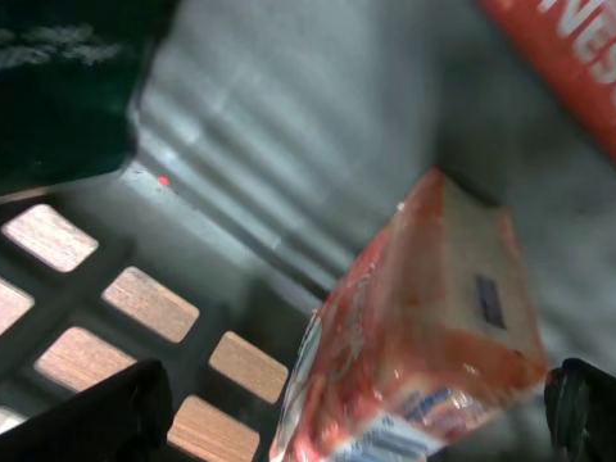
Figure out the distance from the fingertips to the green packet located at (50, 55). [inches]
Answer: 4 in
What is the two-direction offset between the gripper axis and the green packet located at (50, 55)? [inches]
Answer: 2 in to the left, then 3 in up
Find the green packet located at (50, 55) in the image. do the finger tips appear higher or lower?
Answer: lower
